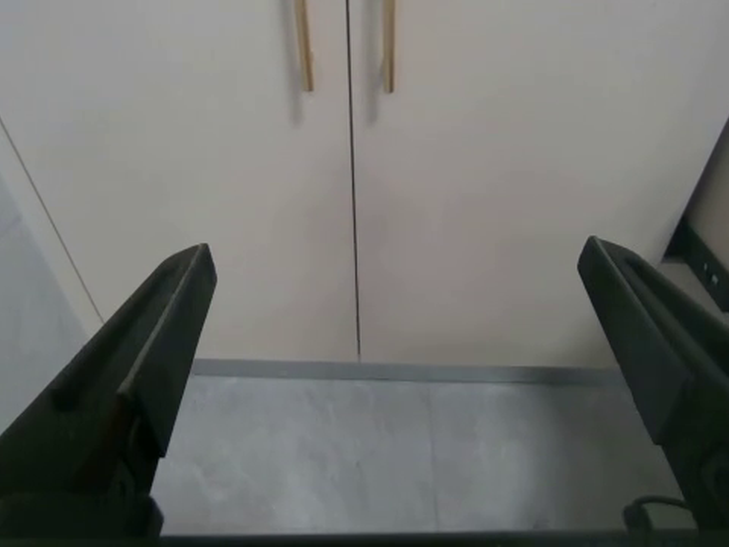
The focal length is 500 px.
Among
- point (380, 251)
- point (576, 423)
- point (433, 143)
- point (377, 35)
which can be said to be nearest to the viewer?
point (377, 35)

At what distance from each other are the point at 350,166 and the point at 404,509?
1.636 ft

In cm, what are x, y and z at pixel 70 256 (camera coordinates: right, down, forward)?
(-40.3, -2.4, 67.3)

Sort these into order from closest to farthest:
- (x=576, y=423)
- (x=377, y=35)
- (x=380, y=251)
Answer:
1. (x=377, y=35)
2. (x=380, y=251)
3. (x=576, y=423)

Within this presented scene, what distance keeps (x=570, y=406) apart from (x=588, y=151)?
0.476 m

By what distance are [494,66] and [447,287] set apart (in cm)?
29.6

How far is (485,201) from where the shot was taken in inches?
23.40

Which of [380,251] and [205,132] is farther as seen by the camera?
[380,251]

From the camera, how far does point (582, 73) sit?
495mm

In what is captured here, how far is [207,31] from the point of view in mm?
484

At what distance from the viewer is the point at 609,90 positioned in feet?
1.651

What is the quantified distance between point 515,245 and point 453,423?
1.125 ft

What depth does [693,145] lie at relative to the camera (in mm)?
537

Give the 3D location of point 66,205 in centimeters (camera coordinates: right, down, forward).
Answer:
(-37.8, -8.5, 62.1)

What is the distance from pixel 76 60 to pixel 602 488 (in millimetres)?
880

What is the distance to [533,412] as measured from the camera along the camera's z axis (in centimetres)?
83.1

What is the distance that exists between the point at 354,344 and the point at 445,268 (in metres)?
0.197

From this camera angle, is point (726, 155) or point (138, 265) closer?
point (726, 155)

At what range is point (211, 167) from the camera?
58.1cm

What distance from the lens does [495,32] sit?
0.473 m

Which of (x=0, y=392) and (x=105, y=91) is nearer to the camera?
(x=105, y=91)

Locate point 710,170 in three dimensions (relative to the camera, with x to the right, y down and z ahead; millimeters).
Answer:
(400, -119, 571)

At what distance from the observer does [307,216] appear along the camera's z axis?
61.9cm
